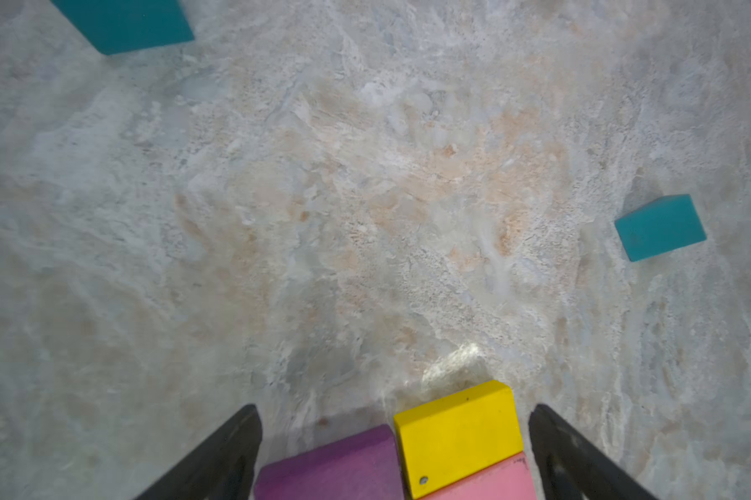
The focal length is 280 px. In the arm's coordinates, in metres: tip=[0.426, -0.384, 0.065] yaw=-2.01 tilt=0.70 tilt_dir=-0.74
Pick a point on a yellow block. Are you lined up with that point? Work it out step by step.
Yellow block: at (460, 433)
Spot straight below the gripper: (373, 382)
Error right in the picture ≈ 0.039 m
Error up in the picture ≈ -0.020 m
Picture right, in the arm's axes = (cos(yaw), sin(yaw)) = (cos(-2.01), sin(-2.01)) = (-0.425, -0.905)
Picture up, in the arm's axes = (-sin(yaw), cos(yaw)) = (0.905, -0.425)
Move = error right × picture right + error up × picture up = 0.039 × (-0.425, -0.905) + (-0.020) × (0.905, -0.425) = (-0.035, -0.027) m
New position = tip + move = (0.426, -0.384) + (-0.035, -0.027) = (0.391, -0.411) m
Distance to move = √((-0.035)² + (-0.027)²) = 0.044 m
Lined up (within 0.02 m)? 0.044 ≥ 0.02, so no
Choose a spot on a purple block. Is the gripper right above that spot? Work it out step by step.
Purple block: at (351, 470)
Spot straight below the gripper: (373, 382)
Error right in the picture ≈ -0.012 m
Error up in the picture ≈ -0.029 m
Picture right, in the arm's axes = (cos(yaw), sin(yaw)) = (cos(-2.01), sin(-2.01)) = (-0.425, -0.905)
Picture up, in the arm's axes = (-sin(yaw), cos(yaw)) = (0.905, -0.425)
Move = error right × picture right + error up × picture up = -0.012 × (-0.425, -0.905) + (-0.029) × (0.905, -0.425) = (-0.021, 0.023) m
New position = tip + move = (0.426, -0.384) + (-0.021, 0.023) = (0.405, -0.361) m
Distance to move = √((-0.021)² + 0.023²) = 0.031 m
Lined up (within 0.02 m)? 0.031 ≥ 0.02, so no
